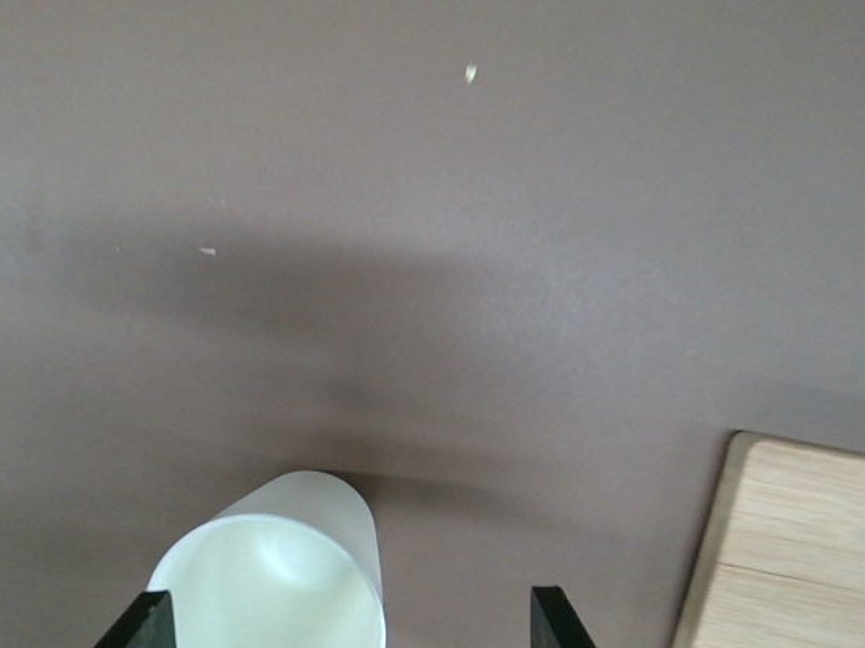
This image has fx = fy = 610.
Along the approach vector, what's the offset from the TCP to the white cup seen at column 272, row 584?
About 3.5 in.
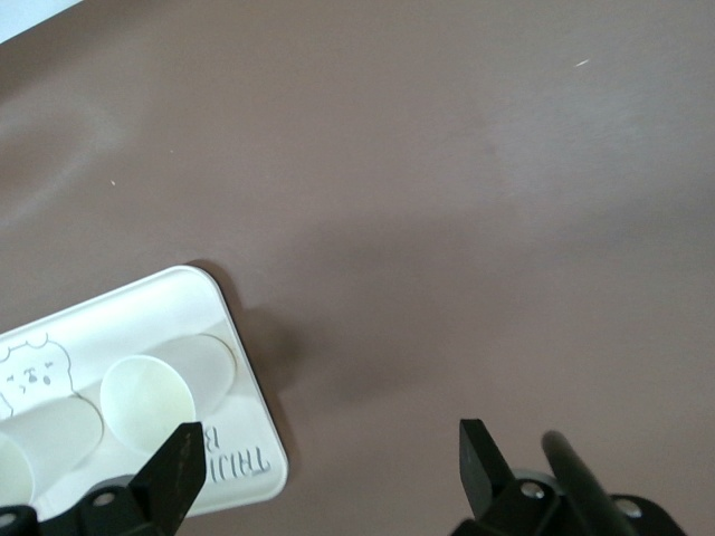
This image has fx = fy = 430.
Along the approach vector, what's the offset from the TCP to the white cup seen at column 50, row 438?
About 7.6 in.
